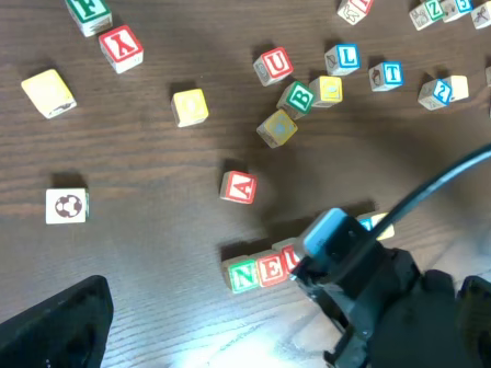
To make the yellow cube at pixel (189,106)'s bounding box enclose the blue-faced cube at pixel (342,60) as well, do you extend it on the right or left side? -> Right.
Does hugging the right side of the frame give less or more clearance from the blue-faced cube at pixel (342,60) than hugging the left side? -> Less.
